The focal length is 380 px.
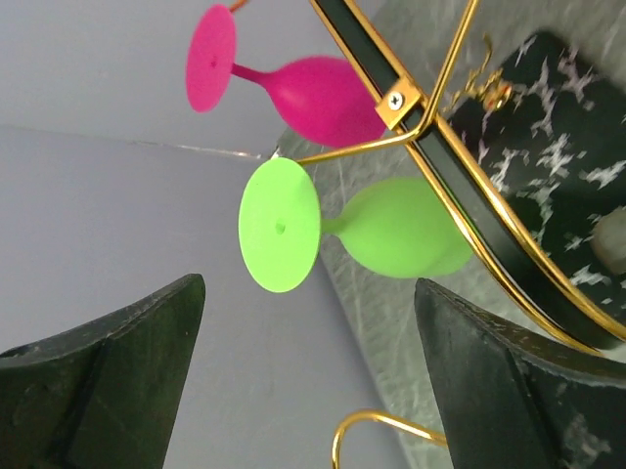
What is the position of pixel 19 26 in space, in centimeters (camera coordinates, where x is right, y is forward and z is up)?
(-28.8, 37.4, 20.7)

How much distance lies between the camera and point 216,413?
1.362 ft

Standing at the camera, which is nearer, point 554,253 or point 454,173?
point 454,173

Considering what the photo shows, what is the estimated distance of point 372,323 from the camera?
53.4cm

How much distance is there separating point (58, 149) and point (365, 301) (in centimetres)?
44.7

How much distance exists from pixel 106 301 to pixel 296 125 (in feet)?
0.910

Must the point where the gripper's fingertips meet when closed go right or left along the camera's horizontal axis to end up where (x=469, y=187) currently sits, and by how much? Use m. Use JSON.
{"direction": "right", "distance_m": 0.060}

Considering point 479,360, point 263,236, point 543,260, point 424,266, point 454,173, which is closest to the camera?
point 479,360

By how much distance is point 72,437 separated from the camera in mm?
70

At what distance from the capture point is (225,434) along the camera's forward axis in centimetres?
40.9

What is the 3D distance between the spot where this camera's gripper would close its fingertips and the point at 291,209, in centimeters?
6.7

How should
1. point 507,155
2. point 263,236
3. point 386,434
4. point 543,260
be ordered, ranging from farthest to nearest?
point 386,434, point 507,155, point 263,236, point 543,260

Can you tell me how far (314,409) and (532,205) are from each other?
1.144 ft

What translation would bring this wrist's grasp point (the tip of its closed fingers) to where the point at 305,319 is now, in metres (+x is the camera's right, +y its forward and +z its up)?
(-0.010, 0.408, -0.102)

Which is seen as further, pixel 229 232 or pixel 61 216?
pixel 229 232

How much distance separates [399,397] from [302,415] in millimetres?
131

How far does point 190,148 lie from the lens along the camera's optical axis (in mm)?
610

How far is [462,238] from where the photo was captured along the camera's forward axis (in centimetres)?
27.9

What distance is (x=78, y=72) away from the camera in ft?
1.427

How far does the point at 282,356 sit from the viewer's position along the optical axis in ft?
1.646

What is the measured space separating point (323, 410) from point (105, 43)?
508 millimetres

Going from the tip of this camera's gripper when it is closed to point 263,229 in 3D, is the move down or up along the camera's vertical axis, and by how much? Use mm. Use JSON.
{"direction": "up", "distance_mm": 23}

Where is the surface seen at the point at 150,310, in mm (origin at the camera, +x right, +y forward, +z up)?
(-45, 106, -20)

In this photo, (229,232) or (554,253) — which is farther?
(229,232)

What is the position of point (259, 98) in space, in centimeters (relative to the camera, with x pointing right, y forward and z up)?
(-8.0, 58.3, 21.2)

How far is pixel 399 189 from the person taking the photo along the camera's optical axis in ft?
0.868

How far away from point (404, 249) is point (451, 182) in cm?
10.9
